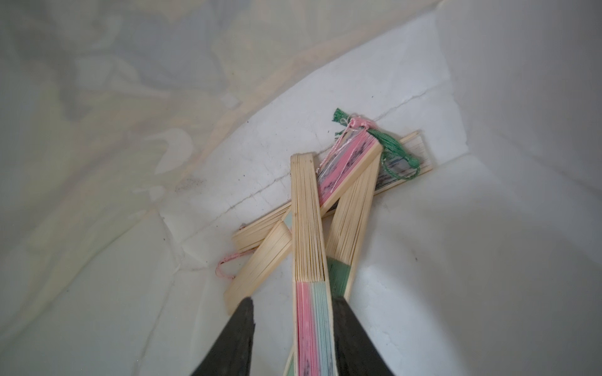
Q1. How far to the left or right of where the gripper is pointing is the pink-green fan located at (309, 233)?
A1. Right 1.3 cm.

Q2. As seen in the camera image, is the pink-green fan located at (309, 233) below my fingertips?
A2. No.

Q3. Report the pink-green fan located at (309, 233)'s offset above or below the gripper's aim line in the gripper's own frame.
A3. Down 3.2 cm.

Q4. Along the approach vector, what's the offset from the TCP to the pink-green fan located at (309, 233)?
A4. ~9.2 cm.

